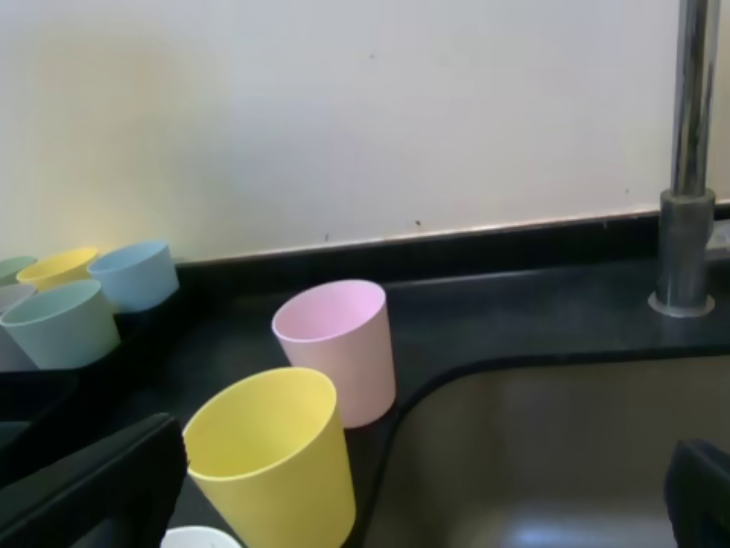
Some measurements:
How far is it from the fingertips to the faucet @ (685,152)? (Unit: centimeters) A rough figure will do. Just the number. 33
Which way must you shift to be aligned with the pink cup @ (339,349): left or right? left
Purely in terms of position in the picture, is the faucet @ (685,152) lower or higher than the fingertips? higher
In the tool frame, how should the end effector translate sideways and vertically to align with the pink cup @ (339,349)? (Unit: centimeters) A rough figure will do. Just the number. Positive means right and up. (-6, -11)
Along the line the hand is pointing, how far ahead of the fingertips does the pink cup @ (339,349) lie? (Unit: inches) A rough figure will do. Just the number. 7
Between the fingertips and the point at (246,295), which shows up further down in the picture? the fingertips
